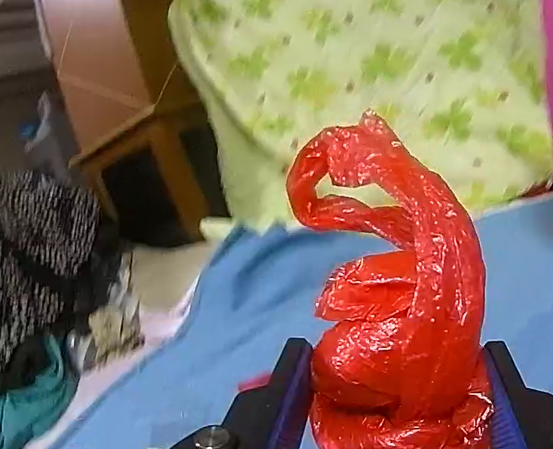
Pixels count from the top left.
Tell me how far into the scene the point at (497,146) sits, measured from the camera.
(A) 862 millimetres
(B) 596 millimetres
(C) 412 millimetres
(A)
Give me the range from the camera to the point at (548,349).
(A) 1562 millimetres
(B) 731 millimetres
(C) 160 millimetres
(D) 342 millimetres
(D)
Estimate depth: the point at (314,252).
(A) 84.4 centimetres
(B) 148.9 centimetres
(A)
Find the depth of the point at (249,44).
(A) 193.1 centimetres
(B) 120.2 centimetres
(B)
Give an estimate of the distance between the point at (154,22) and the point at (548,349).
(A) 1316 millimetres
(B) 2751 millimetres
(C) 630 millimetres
(A)
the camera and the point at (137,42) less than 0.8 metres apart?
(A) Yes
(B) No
(B)
